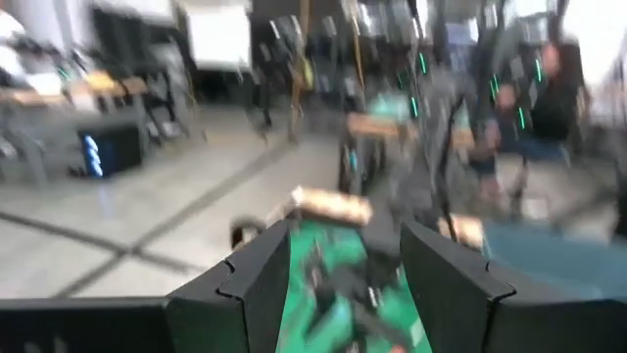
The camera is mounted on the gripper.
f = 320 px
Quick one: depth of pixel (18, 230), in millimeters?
It's 2123 mm away.
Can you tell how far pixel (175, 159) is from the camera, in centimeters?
It's roughly 346.5 cm from the lens.
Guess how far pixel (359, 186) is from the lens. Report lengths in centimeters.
The depth is 234.6 cm.
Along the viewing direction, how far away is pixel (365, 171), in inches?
93.6 in from the camera.
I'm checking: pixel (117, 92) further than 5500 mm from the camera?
No
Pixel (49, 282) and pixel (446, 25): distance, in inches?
About 182.9 in.
